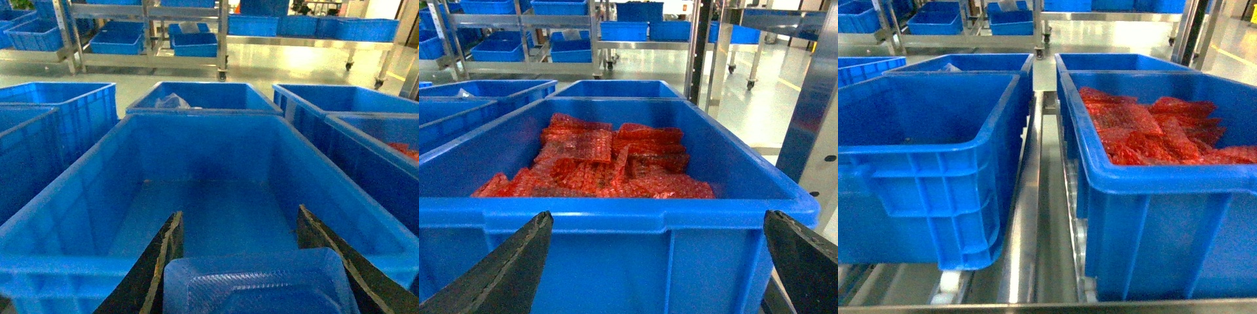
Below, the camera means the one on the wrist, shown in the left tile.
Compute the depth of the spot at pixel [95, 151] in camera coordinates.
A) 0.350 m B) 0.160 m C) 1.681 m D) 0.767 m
A
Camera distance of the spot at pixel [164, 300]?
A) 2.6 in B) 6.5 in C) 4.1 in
A
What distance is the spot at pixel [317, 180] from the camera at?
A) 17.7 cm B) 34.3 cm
B
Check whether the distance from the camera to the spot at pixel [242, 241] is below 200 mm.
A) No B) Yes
A
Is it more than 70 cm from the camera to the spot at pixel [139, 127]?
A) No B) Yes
A
